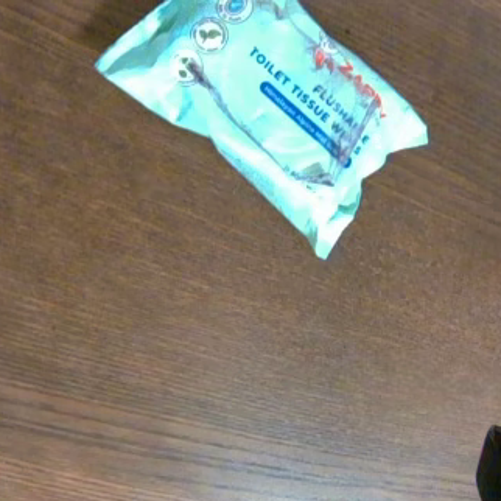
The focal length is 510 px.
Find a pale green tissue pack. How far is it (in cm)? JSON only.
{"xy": [234, 67], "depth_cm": 19.6}
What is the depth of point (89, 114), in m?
0.221
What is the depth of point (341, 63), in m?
0.203
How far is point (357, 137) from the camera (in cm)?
21.0
